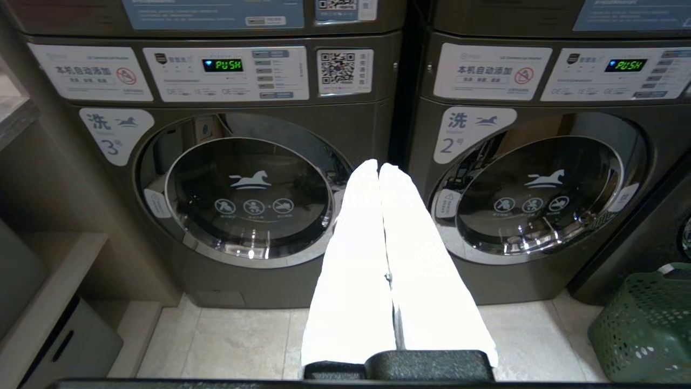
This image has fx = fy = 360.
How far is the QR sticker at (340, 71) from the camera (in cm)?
68.5
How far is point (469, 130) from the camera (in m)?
0.758
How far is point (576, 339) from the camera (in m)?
1.260
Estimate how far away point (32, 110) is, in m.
0.706
